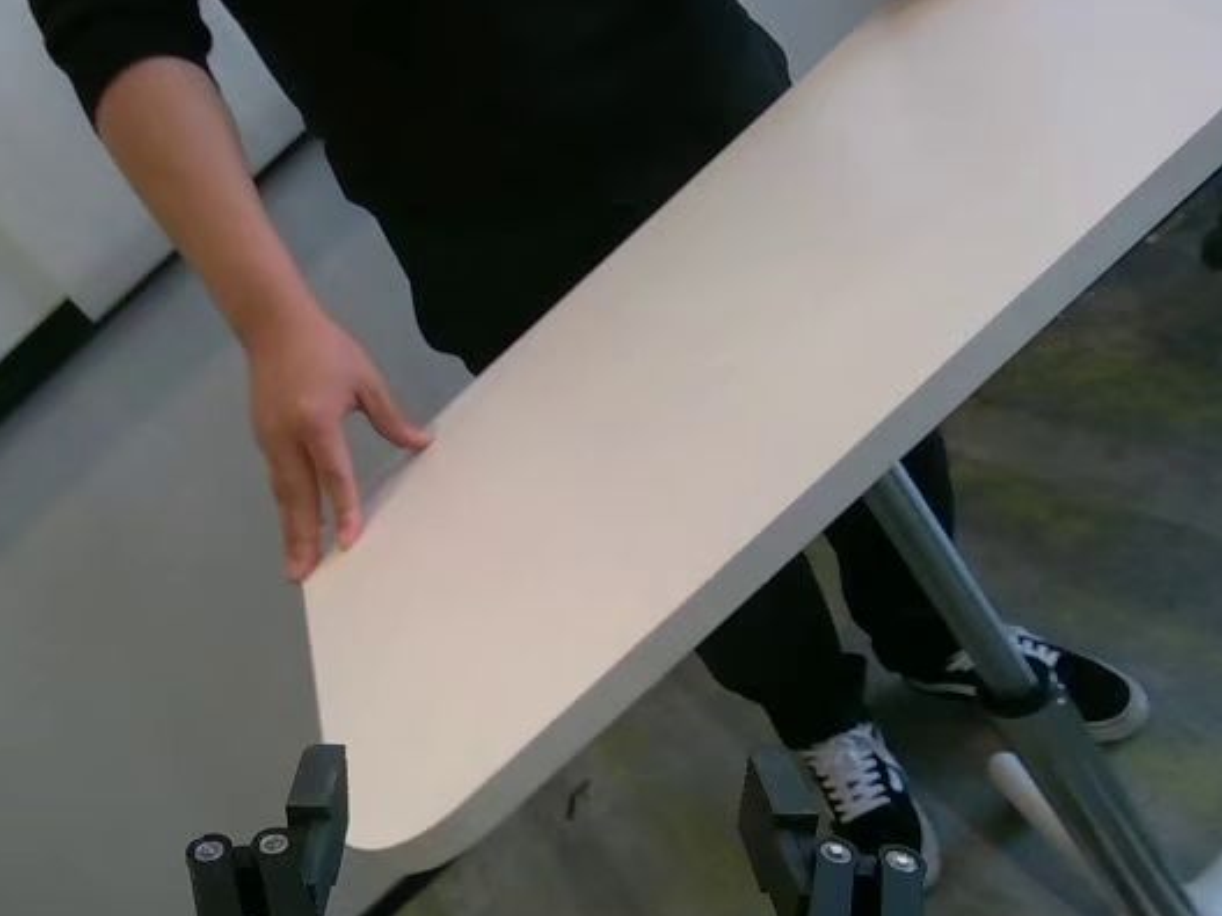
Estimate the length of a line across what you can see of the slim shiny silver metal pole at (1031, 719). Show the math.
True span ≈ 4.1 cm
Edges: (1007, 735), (1064, 698)
Span in the image = sqrt((1064 - 1007)^2 + (735 - 698)^2) = 68 px
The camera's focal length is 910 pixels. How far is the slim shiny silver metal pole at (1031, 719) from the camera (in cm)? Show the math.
Depth = focal length * true span / span in the image = 910 * 4.1 / 68 = 54.9 cm
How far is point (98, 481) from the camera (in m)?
1.231
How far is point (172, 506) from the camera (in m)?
1.267
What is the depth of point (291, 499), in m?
0.575
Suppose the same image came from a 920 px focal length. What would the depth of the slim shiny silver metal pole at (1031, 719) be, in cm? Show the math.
Depth = focal length * true span / span in the image = 920 * 4.1 / 68 = 55.5 cm
